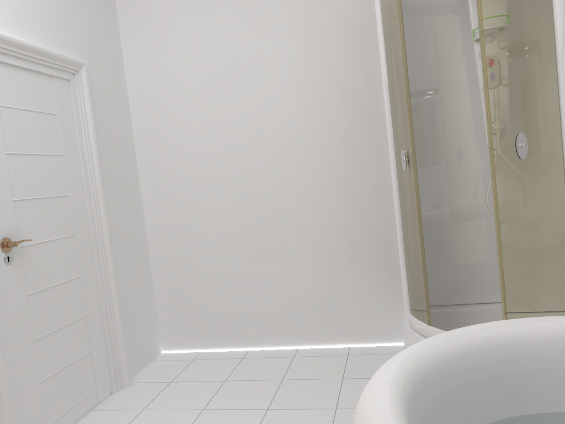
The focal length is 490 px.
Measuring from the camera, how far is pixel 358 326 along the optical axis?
3062 mm

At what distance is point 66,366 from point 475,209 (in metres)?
2.35

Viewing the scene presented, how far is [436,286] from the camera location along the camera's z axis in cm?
292

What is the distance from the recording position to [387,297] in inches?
118

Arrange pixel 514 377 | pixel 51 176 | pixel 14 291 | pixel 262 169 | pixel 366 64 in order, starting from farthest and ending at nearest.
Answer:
pixel 262 169
pixel 366 64
pixel 51 176
pixel 14 291
pixel 514 377

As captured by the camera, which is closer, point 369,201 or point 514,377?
point 514,377

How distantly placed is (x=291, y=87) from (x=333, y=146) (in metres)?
0.45

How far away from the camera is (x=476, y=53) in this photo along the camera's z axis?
2583mm

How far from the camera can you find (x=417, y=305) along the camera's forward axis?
2.48 m

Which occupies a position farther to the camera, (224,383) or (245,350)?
(245,350)

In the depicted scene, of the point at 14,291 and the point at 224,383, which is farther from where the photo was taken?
the point at 224,383

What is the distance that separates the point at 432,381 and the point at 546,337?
36 centimetres

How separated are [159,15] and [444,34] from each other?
5.82 ft

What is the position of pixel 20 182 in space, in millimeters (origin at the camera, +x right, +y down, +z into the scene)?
(-1194, -134, 2227)

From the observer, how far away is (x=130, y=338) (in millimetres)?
2998

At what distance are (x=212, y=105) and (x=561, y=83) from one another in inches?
77.9

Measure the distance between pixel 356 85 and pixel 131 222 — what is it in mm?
1649

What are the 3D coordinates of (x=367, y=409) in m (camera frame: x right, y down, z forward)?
(0.17, 0.38, 0.95)

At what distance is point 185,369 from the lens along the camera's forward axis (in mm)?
3011

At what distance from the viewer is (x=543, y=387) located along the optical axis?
48.8 inches

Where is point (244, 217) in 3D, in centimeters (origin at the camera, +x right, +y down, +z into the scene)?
(-25, 4, 316)

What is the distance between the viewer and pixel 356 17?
2895mm

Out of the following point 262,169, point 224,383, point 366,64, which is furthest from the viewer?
point 262,169
